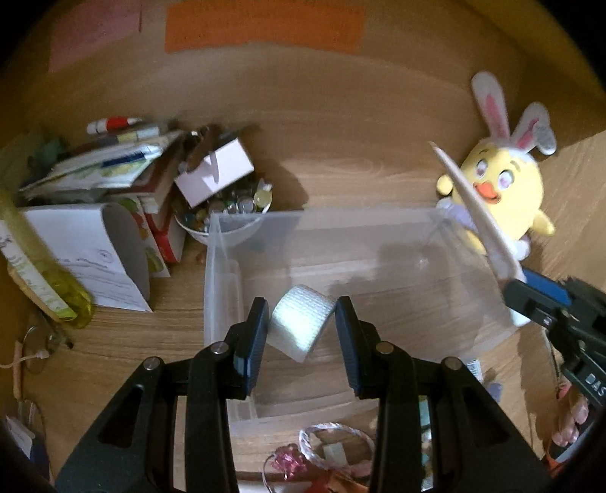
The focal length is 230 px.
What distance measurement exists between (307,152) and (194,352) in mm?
257

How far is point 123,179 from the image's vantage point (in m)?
0.124

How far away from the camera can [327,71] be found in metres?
0.203

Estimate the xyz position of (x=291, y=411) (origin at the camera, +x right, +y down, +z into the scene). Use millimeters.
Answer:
(-9, 134, 154)

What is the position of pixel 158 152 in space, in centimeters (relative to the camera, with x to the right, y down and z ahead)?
(-11.1, -7.1, 14.3)

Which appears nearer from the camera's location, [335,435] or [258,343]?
[258,343]

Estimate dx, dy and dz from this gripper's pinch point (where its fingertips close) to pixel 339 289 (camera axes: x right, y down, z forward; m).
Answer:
(0.038, 0.011, 0.108)

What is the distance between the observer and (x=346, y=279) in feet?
0.814

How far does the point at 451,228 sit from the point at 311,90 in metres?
0.225

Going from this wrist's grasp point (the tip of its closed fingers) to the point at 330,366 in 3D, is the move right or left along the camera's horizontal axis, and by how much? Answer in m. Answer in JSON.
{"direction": "right", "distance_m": 0.024}

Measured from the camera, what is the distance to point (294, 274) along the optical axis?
0.247 meters

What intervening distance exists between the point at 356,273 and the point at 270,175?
0.535ft

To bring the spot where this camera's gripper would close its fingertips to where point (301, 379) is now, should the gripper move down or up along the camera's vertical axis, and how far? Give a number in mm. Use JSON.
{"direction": "down", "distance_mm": 78}

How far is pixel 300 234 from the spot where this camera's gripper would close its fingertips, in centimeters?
9.9

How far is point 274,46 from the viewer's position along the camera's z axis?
6.82 inches

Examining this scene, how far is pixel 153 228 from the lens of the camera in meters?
0.184

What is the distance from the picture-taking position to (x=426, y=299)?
0.791 feet

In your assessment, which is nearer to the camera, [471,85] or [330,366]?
[330,366]

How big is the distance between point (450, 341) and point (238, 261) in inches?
9.70

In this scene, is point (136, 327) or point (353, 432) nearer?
point (353, 432)

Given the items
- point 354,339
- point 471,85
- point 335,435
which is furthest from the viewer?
point 471,85

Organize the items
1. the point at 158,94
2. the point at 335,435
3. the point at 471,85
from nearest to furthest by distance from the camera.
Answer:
the point at 335,435, the point at 158,94, the point at 471,85

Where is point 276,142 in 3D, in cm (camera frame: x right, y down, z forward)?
(-3.2, -12.4, 26.0)

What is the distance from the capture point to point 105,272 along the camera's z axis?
14.7cm

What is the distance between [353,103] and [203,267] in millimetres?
257

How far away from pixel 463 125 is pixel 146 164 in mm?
410

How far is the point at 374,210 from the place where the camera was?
0.216 m
